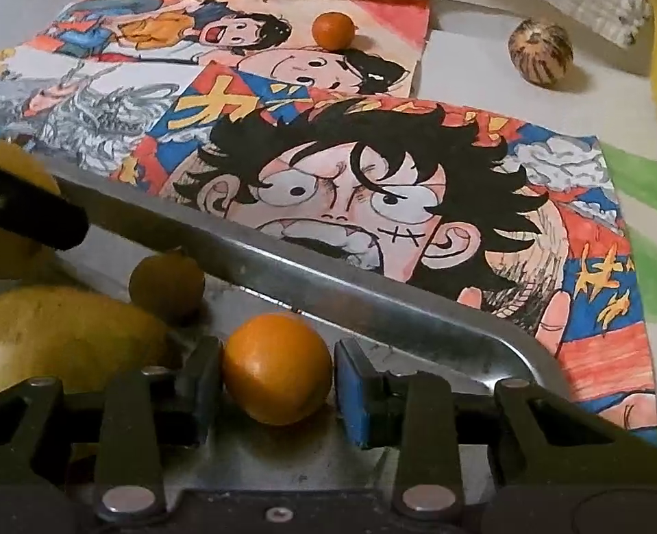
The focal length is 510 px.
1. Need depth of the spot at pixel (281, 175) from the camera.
25.8 cm from the camera.
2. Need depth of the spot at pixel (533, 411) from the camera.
8.3 cm from the camera.
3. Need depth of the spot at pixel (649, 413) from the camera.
14.8 cm from the camera.
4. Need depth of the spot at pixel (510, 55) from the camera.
37.9 cm from the camera.
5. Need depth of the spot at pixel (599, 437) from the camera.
7.0 cm from the camera.
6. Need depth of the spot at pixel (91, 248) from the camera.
21.6 cm from the camera.
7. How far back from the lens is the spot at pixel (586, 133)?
That's 30.4 cm.
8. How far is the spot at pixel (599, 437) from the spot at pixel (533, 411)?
My estimate is 1.5 cm.
